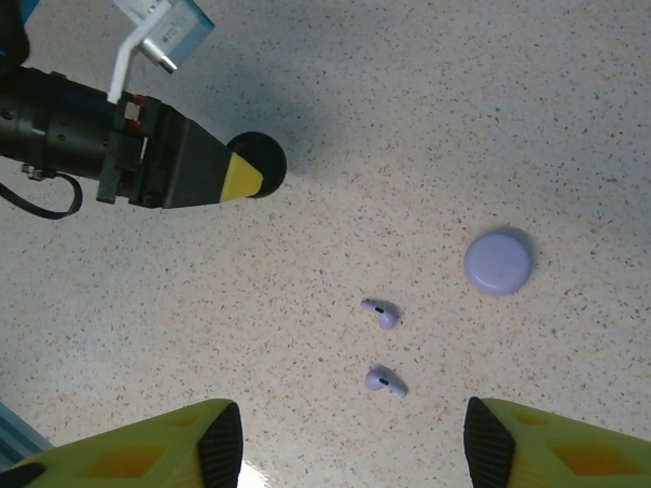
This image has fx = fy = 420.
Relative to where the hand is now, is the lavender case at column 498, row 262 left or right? Right, judging by the image.
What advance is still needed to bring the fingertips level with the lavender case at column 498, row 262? Roughly 215 mm.
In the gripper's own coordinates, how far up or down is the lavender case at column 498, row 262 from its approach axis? It's 67 mm down.
